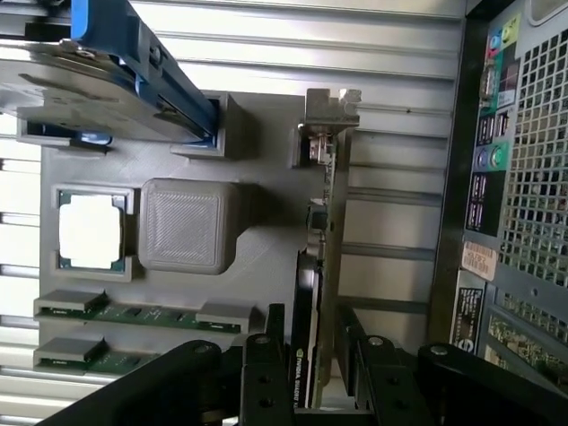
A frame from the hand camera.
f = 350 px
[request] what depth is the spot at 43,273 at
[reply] 25.5cm
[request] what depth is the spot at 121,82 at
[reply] 11.4cm
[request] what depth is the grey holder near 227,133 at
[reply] 20.9cm
